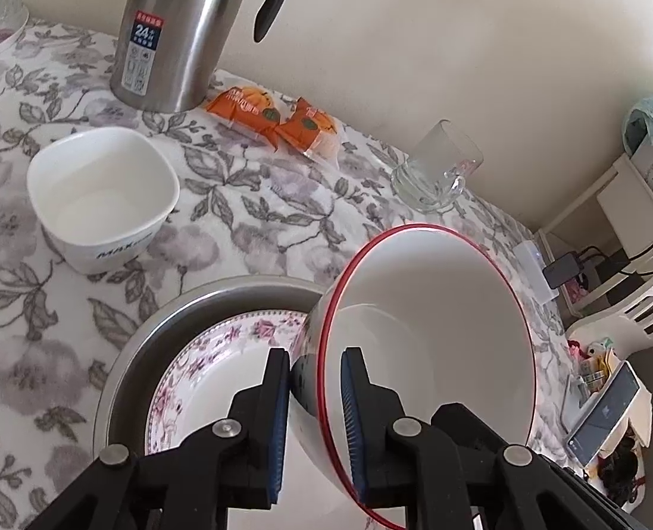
Query: Can you tell if the surface at (353, 287) is more than 20cm away from the camera? Answer yes or no.
Result: no
Query: Need to know if the floral plate at (206, 380) is further from the camera than the steel thermos jug at (188, 11). Answer yes or no.
Result: no
Query: In this picture, how far from the camera is the small white bowl at (105, 195)?
Result: 27.4cm
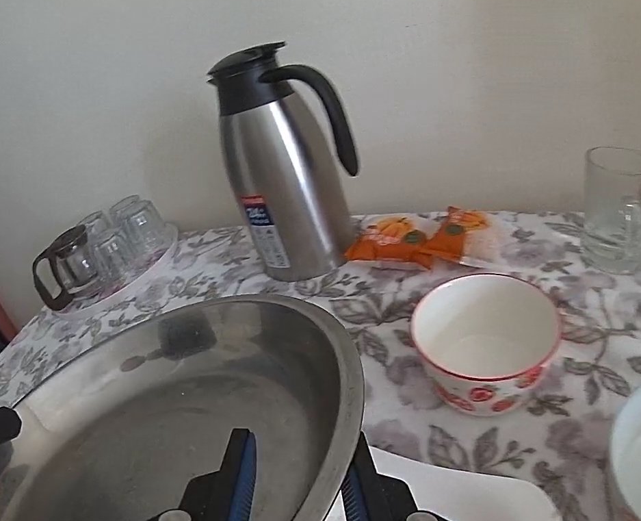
Query: Can you tell if the steel thermos jug at (285, 170) is more than 25cm away from the camera? Answer yes or no.
Result: yes
Query: Need to know if the strawberry-patterned bowl at (487, 341) is further from the camera than the large steel plate at (148, 430). Answer yes or no.
Result: yes
Query: In this picture, how far from the camera is the surface at (27, 71)?
Result: 67.9cm
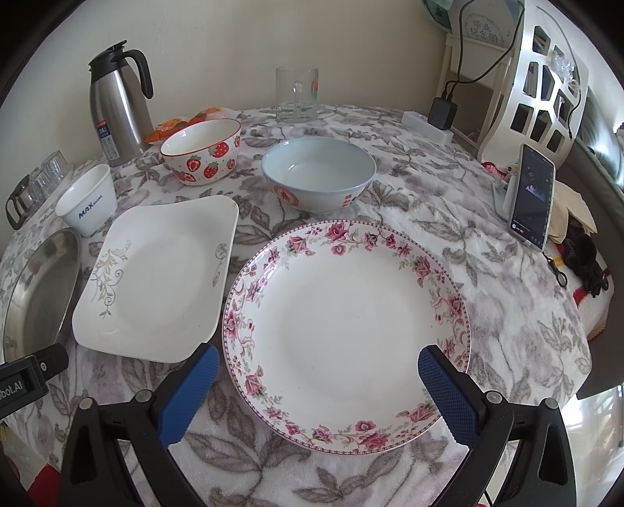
Query: Can you tell if the surface at (176, 190) is more than 20cm away from the camera? Answer yes or no.
Result: yes
Query: Need to know if the surface at (364, 151) is further from the camera than the surface at (140, 191). Answer yes or no.
Result: no
Query: In this picture, how far from the camera is the strawberry bowl at (202, 156)?
Result: 23.1cm
